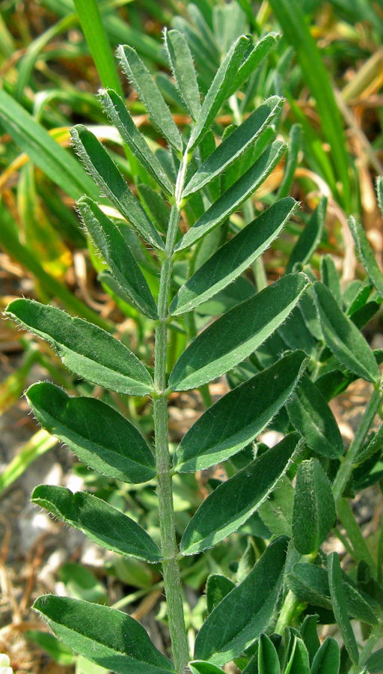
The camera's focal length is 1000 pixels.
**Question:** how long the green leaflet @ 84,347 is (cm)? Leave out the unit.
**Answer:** 1.6

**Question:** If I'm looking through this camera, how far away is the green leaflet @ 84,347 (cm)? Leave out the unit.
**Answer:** 9.7

